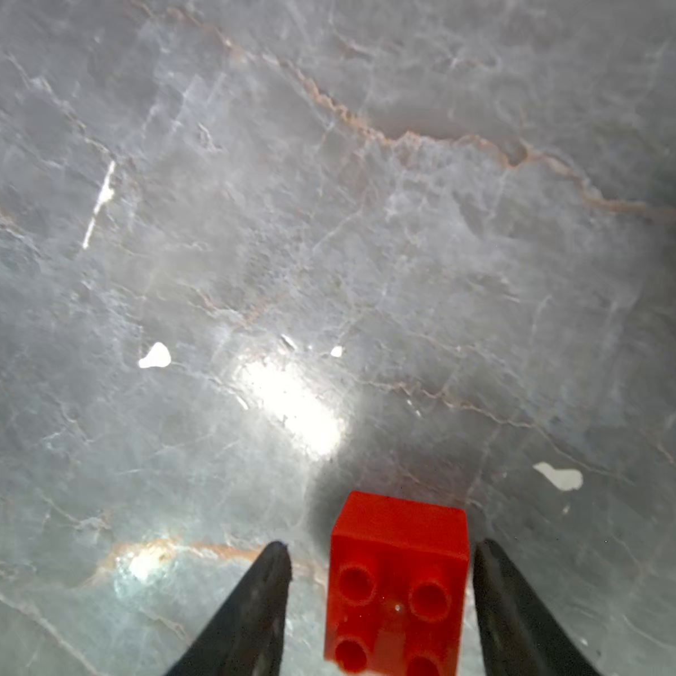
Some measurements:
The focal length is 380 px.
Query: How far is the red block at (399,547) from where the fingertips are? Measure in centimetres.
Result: 1.3
